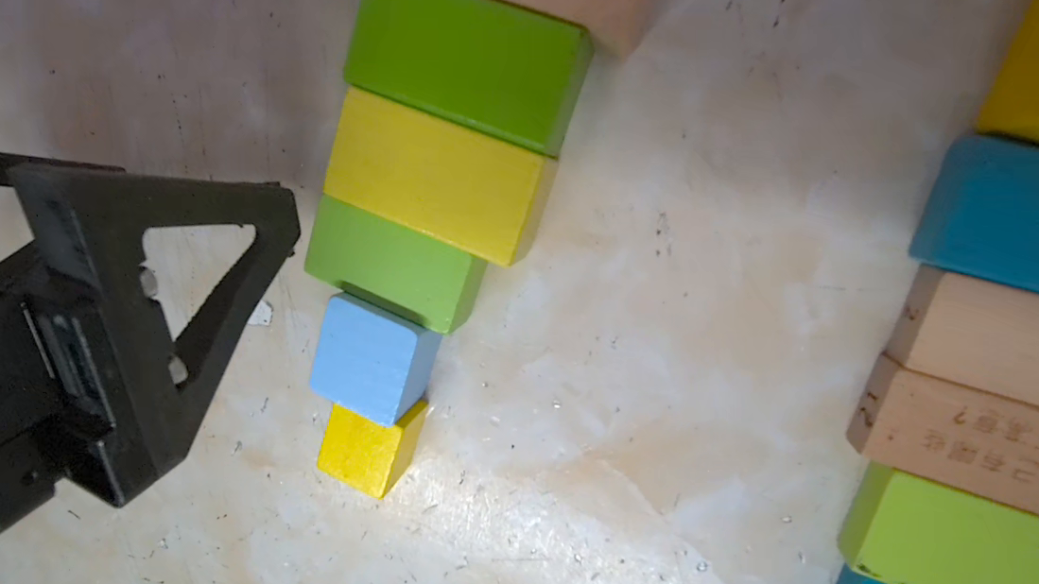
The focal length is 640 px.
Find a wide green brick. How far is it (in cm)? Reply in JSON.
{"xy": [995, 565], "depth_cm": 16.6}
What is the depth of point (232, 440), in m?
0.25
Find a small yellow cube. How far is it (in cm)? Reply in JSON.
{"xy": [368, 448], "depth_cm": 20.3}
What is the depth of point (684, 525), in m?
0.20
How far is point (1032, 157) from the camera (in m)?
0.15
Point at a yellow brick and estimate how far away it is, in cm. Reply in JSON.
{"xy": [436, 175], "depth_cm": 17.8}
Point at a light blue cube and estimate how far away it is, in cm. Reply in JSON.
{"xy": [372, 356], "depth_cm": 19.2}
